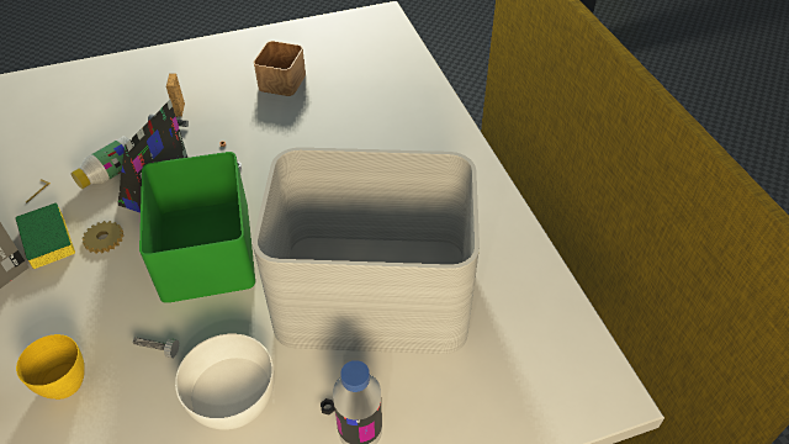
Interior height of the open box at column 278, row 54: 5.5 centimeters
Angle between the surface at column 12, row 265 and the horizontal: 90 deg
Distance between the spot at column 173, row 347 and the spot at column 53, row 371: 15.0 centimeters
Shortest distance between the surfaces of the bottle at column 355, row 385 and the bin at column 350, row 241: 8.1 centimeters
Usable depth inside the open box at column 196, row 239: 10.0 centimeters
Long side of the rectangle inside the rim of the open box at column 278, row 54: 7.4 centimeters
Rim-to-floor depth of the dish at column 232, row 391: 4.1 centimeters
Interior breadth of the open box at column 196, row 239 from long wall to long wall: 12.5 centimeters
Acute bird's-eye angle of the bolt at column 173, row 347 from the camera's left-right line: 13 deg
